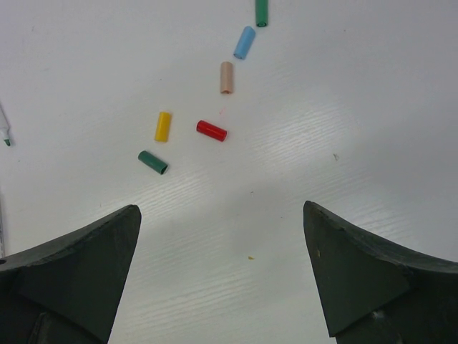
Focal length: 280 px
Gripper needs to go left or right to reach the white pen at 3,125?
left

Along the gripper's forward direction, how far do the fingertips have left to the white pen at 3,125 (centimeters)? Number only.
16.5

